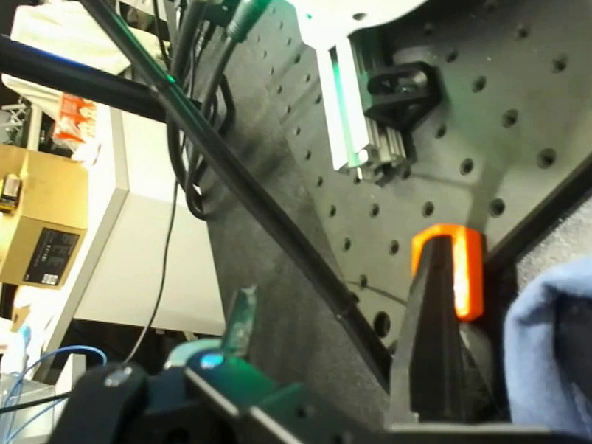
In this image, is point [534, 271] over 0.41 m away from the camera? No
